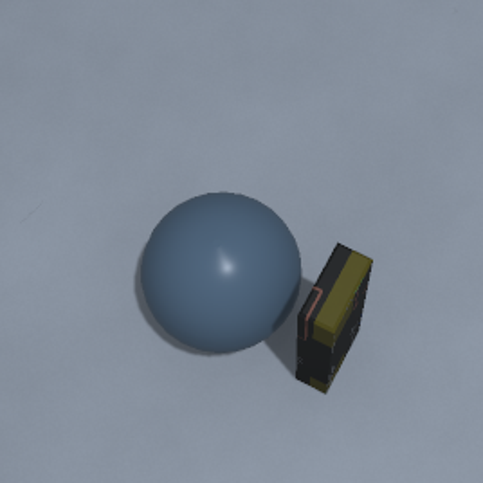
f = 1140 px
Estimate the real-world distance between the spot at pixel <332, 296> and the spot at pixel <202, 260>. approx. 4 cm
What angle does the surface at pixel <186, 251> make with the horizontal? approx. 22 deg
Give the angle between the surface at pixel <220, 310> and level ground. approx. 47 deg
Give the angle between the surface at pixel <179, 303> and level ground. approx. 51 deg
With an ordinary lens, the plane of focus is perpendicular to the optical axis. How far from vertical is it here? approx. 69 deg
